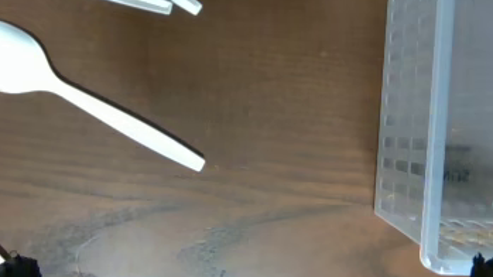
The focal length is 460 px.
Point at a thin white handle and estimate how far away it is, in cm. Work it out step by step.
Location: (117, 119)
Edge pixels: (57, 86), (202, 165)
Span in the image = √((202 - 57)² + (165 - 86)²) = 165 px
Physical span ≈ 9.9 cm
Distance = focal length · physical span / span in the image = 460 · 9.9 / 165 = 27.6 cm
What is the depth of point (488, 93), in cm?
31.9
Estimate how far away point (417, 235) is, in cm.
23.5
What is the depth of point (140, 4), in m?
0.28
